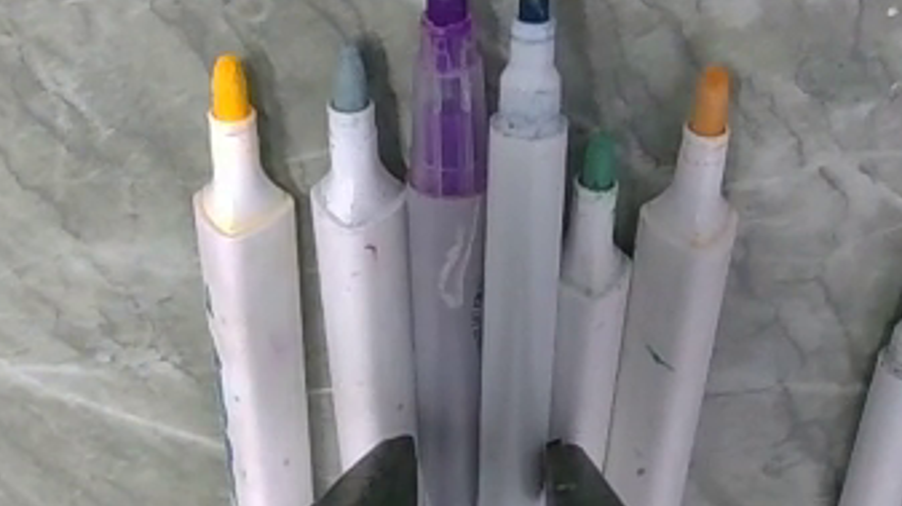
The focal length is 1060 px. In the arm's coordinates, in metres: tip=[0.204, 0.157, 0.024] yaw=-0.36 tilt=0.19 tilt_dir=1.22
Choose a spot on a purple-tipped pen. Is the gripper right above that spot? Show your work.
Purple-tipped pen: pixel (448, 151)
Where the gripper would land: (474, 465)
Gap right in the picture ~ -0.002 m
Gap up in the picture ~ 0.047 m
Picture right, in the arm's axes = (cos(yaw), sin(yaw)) = (cos(-0.36), sin(-0.36)) = (0.936, -0.352)
Picture up, in the arm's axes = (-sin(yaw), cos(yaw)) = (0.352, 0.936)
Move = gap right * picture right + gap up * picture up = -0.002 * (0.936, -0.352) + 0.047 * (0.352, 0.936) = (0.015, 0.045) m
New position = tip + move = (0.204, 0.157) + (0.015, 0.045) = (0.219, 0.202) m
Distance to move = sqrt(0.015**2 + 0.045**2) = 0.047 m
Lined up (within 0.02 m)? 0.047 >= 0.02, so no
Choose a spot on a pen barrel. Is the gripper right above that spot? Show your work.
Pen barrel: pixel (252, 274)
Where the gripper would land: (474, 465)
Gap right in the picture ~ -0.026 m
Gap up in the picture ~ 0.031 m
Picture right, in the arm's axes = (cos(yaw), sin(yaw)) = (cos(-0.36), sin(-0.36)) = (0.936, -0.352)
Picture up, in the arm's axes = (-sin(yaw), cos(yaw)) = (0.352, 0.936)
Move = gap right * picture right + gap up * picture up = -0.026 * (0.936, -0.352) + 0.031 * (0.352, 0.936) = (-0.013, 0.038) m
New position = tip + move = (0.204, 0.157) + (-0.013, 0.038) = (0.191, 0.195) m
Distance to move = sqrt((-0.013)**2 + 0.038**2) = 0.040 m
Lined up (within 0.02 m)? 0.040 >= 0.02, so no
